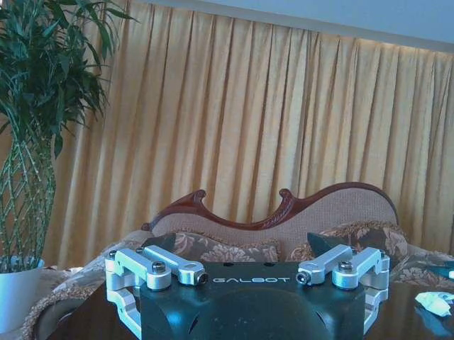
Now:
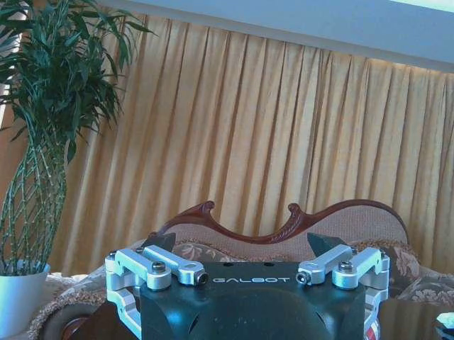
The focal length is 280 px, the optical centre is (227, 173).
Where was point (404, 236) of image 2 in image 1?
[393, 217]
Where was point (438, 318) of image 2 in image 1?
[416, 297]
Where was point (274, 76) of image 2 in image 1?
[262, 60]
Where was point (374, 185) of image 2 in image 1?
[364, 167]
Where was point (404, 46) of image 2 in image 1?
[392, 25]
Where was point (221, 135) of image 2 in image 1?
[211, 123]
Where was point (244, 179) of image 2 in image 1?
[235, 166]
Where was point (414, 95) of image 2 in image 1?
[403, 75]
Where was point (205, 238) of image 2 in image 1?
[197, 227]
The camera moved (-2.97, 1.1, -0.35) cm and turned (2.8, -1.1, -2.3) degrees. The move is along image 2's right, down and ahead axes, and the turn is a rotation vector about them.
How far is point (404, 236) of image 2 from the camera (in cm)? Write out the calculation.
Same point in image 1: (393, 217)
Lens distortion: small
Corrected for the turn = (393, 217) rotated by (-2.8, 1.1, 2.3) degrees = (400, 239)
Disparity in x = 400 - 404 = -4 px, too small to triangulate
Depth by eye ≈ 181.0 cm
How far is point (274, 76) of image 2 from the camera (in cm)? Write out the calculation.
Same point in image 1: (262, 60)
Lens distortion: small
Corrected for the turn = (262, 60) rotated by (-2.8, 1.1, 2.3) degrees = (271, 77)
Disparity in x = 271 - 274 = -3 px, too small to triangulate
Depth by eye ≈ 242.9 cm
